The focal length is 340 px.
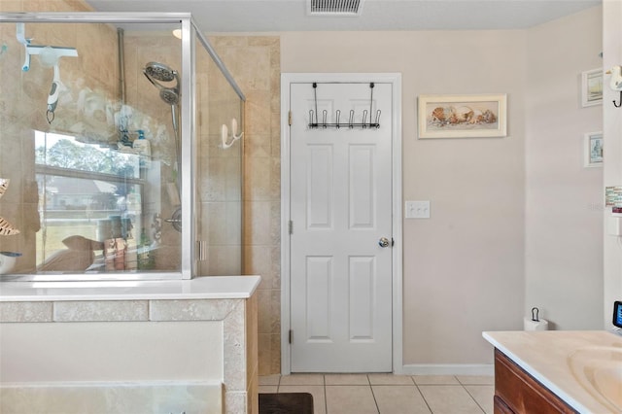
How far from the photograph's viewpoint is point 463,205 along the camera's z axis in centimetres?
250

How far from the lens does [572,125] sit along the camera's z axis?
2.26 metres

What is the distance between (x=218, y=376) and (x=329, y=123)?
73.2 inches

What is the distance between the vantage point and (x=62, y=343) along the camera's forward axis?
40.7 inches

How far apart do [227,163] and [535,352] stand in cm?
167

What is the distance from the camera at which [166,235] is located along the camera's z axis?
1328mm

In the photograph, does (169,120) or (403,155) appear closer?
(169,120)

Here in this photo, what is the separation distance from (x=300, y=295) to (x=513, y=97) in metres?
2.10

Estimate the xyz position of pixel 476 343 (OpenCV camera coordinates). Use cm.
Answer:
(120, 99, 250)

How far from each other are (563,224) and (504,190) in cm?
42

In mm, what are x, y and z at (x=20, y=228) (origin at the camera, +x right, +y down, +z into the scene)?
(-1153, 87, 1365)

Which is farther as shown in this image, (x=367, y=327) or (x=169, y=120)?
(x=367, y=327)

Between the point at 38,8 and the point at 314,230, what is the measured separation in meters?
1.98

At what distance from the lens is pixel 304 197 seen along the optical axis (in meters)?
2.49

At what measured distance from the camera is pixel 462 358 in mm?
2500

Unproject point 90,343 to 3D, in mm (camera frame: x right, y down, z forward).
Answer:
(-663, 411, 1035)

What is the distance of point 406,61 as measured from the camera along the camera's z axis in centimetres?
248

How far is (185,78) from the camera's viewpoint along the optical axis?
132cm

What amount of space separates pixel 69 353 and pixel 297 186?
169 cm

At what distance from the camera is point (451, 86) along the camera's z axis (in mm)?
2475

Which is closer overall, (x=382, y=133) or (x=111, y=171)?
(x=111, y=171)
